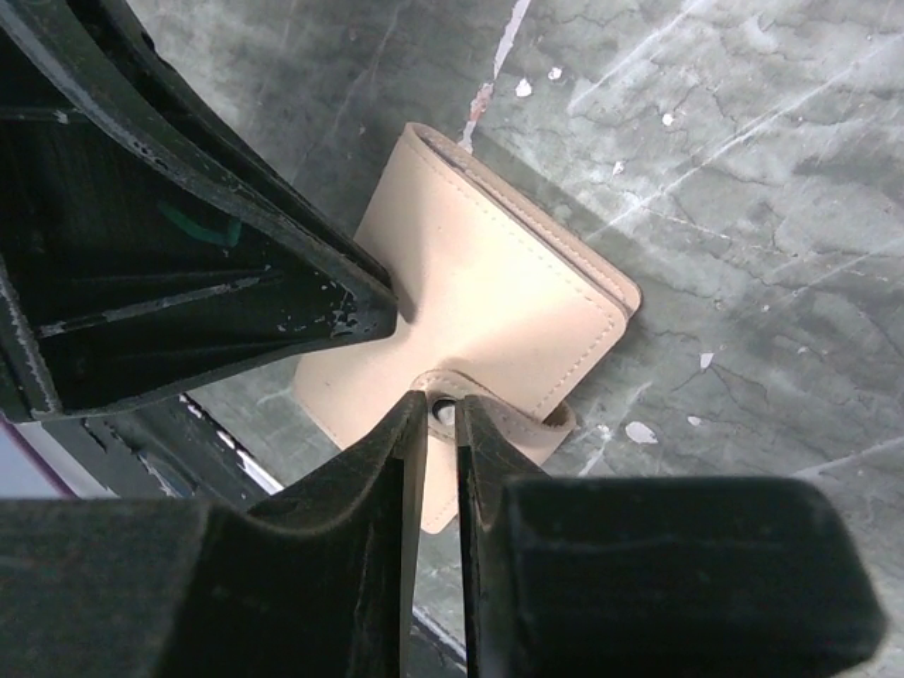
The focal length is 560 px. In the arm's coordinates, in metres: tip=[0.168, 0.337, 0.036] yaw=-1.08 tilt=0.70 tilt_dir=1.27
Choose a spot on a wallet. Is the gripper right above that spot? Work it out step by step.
Wallet: at (510, 307)
Going straight down, the gripper lands at: (462, 388)
Gap right in the picture ~ 0.012 m
Gap up in the picture ~ 0.025 m
Picture right, in the arm's axes = (cos(yaw), sin(yaw)) = (cos(-1.08), sin(-1.08)) = (0.471, -0.882)
Picture up, in the arm's axes = (-sin(yaw), cos(yaw)) = (0.882, 0.471)
Move = gap right * picture right + gap up * picture up = 0.012 * (0.471, -0.882) + 0.025 * (0.882, 0.471) = (0.028, 0.001) m
New position = tip + move = (0.168, 0.337) + (0.028, 0.001) = (0.196, 0.338) m
Length of the move = sqrt(0.028**2 + 0.001**2) = 0.028 m
Lined up (within 0.02 m)? 0.028 >= 0.02, so no
